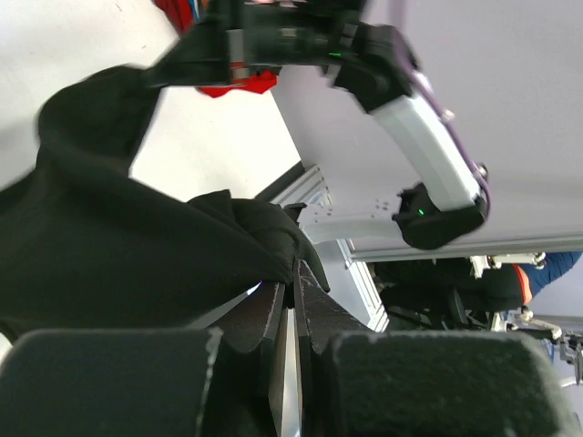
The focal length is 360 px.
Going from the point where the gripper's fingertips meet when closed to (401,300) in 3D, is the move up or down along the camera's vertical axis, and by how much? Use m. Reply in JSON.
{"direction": "down", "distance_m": 0.475}

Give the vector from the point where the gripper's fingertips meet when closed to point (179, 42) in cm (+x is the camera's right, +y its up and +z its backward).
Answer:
(-10.7, 19.2, -19.0)

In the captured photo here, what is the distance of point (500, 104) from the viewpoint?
2.215ft

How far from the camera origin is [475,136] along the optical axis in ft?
2.389

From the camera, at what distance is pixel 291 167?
35.77 inches

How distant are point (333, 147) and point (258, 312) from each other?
2.905 feet

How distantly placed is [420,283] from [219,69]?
84.05 inches

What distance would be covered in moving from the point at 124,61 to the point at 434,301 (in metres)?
2.029

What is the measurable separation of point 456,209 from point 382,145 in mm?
412

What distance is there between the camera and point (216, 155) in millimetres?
726

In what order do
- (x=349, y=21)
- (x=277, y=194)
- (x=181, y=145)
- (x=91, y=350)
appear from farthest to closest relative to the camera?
(x=277, y=194) > (x=181, y=145) > (x=349, y=21) > (x=91, y=350)

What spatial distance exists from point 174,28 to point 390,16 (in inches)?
16.64

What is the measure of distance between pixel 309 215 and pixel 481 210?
30.4cm

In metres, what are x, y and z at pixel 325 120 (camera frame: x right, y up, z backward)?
(0.081, 0.263, -0.908)

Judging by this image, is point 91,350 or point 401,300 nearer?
point 91,350

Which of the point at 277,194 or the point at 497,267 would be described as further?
the point at 497,267

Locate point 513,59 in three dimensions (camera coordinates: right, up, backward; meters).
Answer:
(0.392, 0.294, -0.630)

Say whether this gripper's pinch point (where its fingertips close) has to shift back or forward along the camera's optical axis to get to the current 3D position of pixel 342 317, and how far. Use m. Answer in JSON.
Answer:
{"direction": "back", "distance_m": 0.065}

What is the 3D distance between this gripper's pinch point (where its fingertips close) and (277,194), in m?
0.711

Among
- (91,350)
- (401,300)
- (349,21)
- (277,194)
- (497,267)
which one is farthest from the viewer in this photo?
(401,300)

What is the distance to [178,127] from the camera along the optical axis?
0.663 m

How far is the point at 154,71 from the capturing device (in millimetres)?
346

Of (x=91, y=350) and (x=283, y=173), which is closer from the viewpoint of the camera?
(x=91, y=350)

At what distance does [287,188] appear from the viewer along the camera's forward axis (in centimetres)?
88.1

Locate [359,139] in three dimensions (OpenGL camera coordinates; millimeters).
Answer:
(163, 210, -888)

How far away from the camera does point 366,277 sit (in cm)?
107.7

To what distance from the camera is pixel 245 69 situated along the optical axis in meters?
0.352
